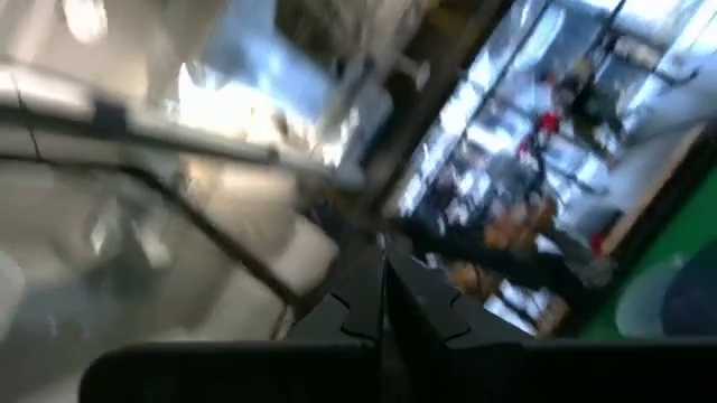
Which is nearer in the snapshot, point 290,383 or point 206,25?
point 290,383

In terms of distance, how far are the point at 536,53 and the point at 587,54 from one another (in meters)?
0.50

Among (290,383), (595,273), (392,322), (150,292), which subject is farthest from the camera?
(150,292)

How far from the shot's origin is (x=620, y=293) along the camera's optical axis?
60.9 centimetres

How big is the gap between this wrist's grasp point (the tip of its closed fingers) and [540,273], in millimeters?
666

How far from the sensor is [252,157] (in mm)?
2734

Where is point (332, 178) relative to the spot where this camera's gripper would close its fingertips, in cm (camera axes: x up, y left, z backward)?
(24.1, 27.0, -369.4)

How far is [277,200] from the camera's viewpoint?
347.6cm

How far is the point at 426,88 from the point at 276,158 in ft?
6.94

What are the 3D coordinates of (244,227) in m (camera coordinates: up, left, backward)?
(-0.240, 0.967, -3.139)

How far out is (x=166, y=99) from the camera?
2.42 meters

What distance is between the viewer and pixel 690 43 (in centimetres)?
340.9

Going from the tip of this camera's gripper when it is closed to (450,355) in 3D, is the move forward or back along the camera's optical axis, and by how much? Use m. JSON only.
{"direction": "back", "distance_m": 0.052}

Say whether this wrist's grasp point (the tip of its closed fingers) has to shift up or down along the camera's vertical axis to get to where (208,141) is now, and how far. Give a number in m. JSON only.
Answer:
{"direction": "up", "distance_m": 0.419}

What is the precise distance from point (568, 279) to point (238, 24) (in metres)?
2.67

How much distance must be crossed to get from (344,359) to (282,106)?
3.28m

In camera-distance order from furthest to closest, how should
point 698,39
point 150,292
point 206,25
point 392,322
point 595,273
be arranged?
point 698,39
point 150,292
point 206,25
point 595,273
point 392,322

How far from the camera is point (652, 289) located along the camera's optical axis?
0.39 metres

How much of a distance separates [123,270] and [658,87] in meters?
5.08

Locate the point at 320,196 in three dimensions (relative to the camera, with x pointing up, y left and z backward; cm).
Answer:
(3.6, 37.5, -378.9)

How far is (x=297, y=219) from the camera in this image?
3.38 meters

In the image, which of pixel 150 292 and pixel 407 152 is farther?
pixel 407 152

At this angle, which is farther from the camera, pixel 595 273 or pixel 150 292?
pixel 150 292

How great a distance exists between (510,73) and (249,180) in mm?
3023

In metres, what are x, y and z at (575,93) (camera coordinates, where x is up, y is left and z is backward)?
(1.116, -2.285, -3.789)

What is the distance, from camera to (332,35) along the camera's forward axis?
3331mm

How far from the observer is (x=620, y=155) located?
358.3cm
